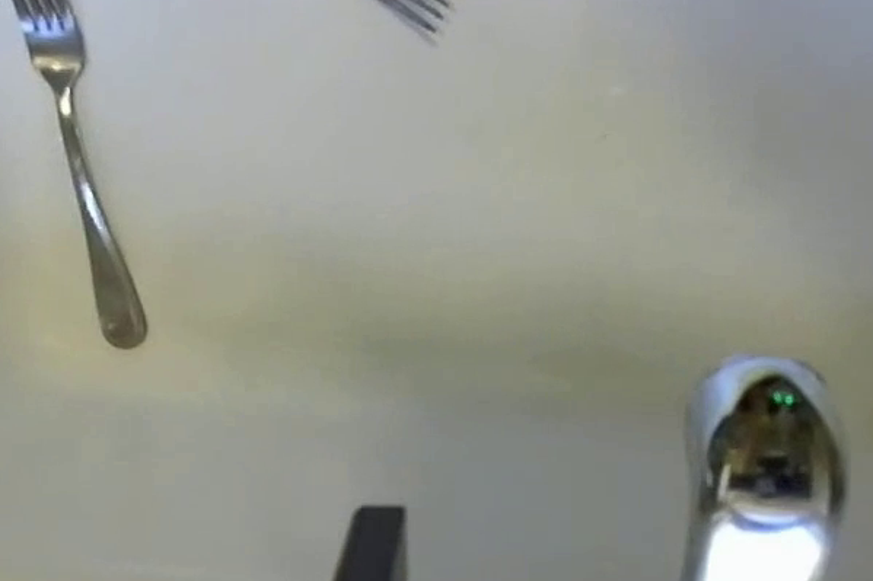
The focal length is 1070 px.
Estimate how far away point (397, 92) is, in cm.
52.8
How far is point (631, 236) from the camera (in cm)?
55.6
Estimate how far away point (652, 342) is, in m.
0.579
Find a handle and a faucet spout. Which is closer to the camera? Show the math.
Handle: at (118, 300), depth ≈ 57.6 cm
Faucet spout: at (765, 453), depth ≈ 19.7 cm
Depths: 19.7 < 57.6
Closer: faucet spout
